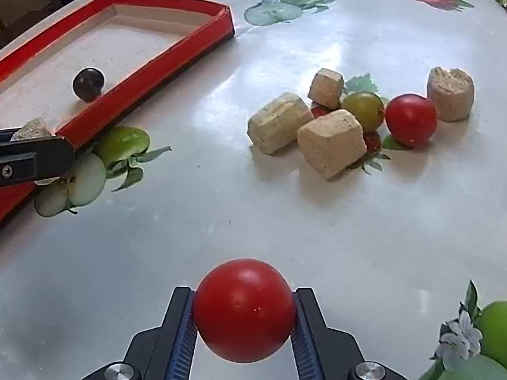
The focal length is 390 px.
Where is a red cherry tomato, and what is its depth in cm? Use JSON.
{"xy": [242, 306], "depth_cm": 10.1}
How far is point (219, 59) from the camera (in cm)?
31.4
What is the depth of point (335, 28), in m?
0.32
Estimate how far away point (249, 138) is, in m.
0.25
